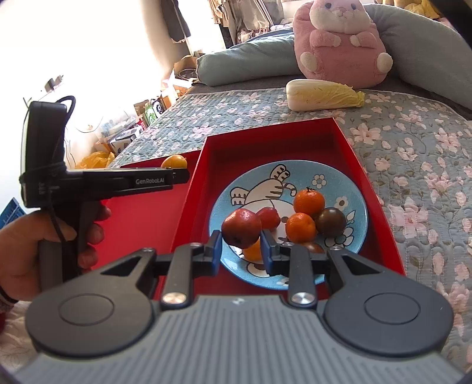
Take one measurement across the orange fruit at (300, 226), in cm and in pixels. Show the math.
True span ≈ 3.5 cm
Endpoints: (285, 229), (315, 225)
Span in pixels = sqrt((315 - 285)^2 + (229 - 225)^2) = 30 px
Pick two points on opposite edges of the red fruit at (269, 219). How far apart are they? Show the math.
True span ≈ 3.0 cm
Endpoints: (264, 207), (273, 229)
Span in pixels = sqrt((273 - 264)^2 + (229 - 207)^2) = 24 px
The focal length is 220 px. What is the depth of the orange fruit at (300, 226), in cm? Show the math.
Distance = focal length * true span / span in pixels = 220 * 3.5 / 30 = 25.7 cm
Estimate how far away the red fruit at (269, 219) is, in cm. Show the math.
Distance = focal length * true span / span in pixels = 220 * 3.0 / 24 = 27.5 cm
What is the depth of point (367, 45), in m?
0.463
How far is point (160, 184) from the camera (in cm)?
17.6
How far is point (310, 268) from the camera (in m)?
0.074
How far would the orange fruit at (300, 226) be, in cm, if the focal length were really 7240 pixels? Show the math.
Distance = focal length * true span / span in pixels = 7240 * 3.5 / 30 = 844.7 cm
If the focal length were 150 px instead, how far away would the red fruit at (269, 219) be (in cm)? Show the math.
Distance = focal length * true span / span in pixels = 150 * 3.0 / 24 = 18.8 cm
